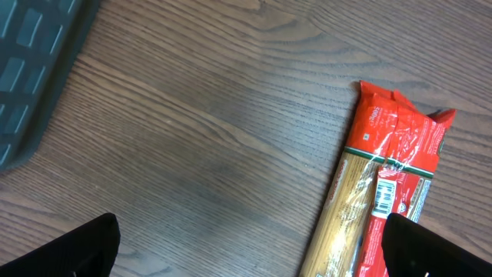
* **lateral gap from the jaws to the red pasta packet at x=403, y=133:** Right by 13.6 cm.
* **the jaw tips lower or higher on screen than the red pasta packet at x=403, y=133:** Lower.
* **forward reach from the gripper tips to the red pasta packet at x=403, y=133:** 12.5 cm.
